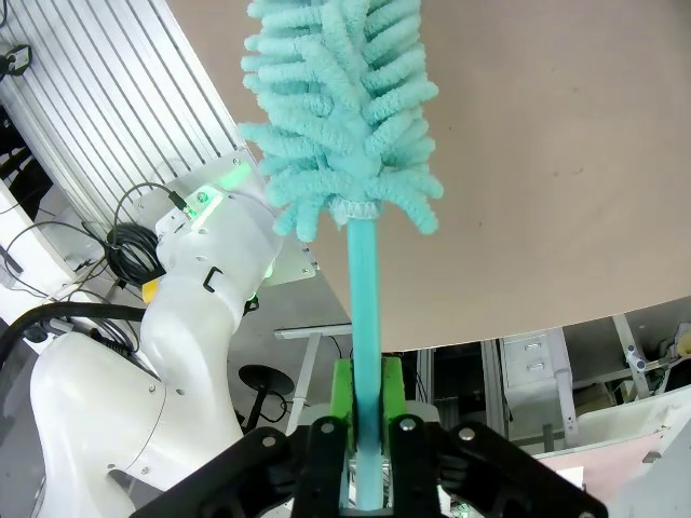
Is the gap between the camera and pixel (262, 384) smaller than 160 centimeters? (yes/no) no
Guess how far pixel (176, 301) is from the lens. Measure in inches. 16.2
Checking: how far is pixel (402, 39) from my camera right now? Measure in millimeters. 108
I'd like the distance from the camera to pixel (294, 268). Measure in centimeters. 62.0
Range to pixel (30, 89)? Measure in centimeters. 45.3
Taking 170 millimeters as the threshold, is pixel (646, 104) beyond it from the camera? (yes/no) yes
